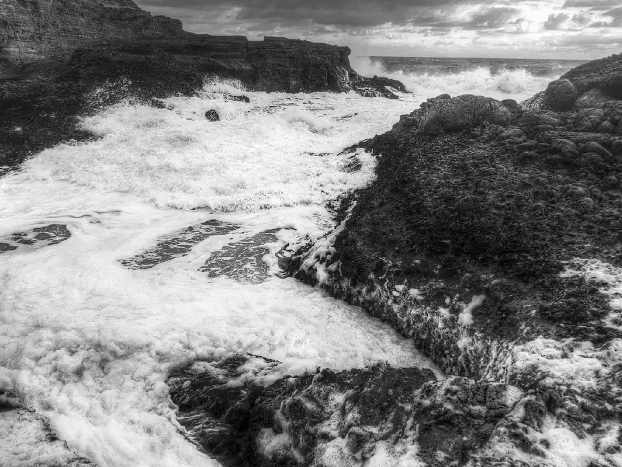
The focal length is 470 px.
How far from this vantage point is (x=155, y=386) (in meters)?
4.75

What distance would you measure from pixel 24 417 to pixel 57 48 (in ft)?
72.8

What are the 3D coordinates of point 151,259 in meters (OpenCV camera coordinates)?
(-2.77, 0.43, 7.72)

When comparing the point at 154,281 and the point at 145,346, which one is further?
the point at 154,281

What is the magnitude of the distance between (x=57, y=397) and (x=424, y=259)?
4609mm

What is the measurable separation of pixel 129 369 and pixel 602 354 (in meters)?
4.36

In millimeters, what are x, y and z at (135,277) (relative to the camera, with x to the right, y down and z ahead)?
(-2746, 653, 6919)

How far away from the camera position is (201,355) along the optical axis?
5.23 m

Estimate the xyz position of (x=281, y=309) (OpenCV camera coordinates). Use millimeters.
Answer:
(-472, 988, 6370)

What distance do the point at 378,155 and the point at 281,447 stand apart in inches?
371

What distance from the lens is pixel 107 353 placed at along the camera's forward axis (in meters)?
5.06

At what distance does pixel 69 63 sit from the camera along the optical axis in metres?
18.6

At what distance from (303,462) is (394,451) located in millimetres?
692

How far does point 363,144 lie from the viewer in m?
14.1

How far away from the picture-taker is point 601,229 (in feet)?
20.1

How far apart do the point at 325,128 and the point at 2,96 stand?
40.6 ft

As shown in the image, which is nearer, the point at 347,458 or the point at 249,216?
the point at 347,458

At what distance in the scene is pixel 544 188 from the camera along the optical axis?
7096mm

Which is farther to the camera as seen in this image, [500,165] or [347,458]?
[500,165]

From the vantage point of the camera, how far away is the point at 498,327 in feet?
17.2

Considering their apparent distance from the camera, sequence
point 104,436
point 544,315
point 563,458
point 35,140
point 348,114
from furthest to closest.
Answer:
point 348,114, point 35,140, point 544,315, point 104,436, point 563,458

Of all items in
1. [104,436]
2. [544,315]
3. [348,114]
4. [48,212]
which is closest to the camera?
[104,436]

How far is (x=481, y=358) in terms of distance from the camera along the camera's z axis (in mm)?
5128
